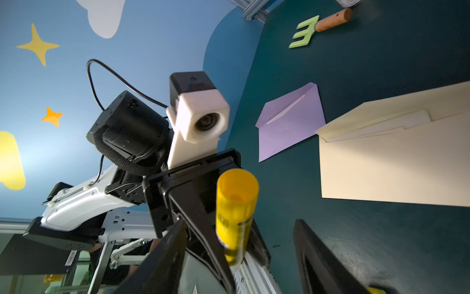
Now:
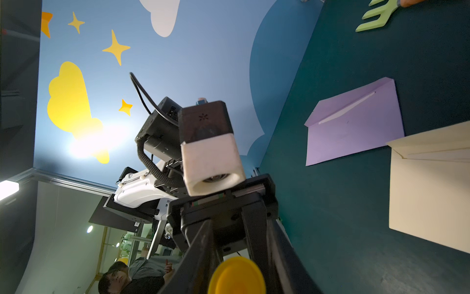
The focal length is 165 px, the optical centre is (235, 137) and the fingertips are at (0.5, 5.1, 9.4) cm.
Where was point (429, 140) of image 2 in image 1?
[340, 125]
